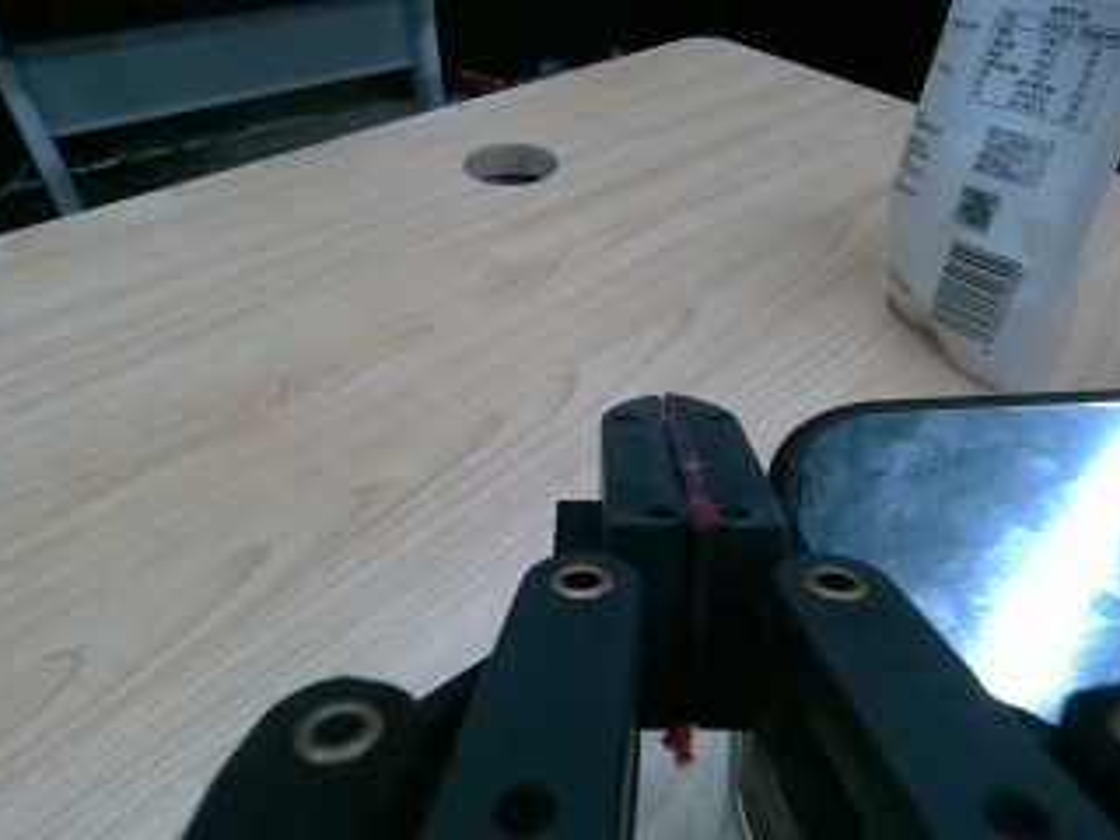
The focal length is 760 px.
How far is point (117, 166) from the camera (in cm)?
144.3
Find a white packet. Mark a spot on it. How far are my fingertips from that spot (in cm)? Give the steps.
Where the fingertips would meet: pixel (653, 471), depth ≈ 11.4 cm
White packet: pixel (1044, 64), depth ≈ 22.8 cm
Ahead = object depth - fingertip depth = 22.8 - 11.4 = 11.4 cm
Right of the fingertips ≈ 12.8 cm
Down from the fingertips ≈ -11.5 cm
Straight-line distance = √(ahead² + right² + down²) = √(11.4² + 12.8² + (-11.5)²) = 20.6 cm
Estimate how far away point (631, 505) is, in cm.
8.2
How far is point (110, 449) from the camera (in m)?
0.242
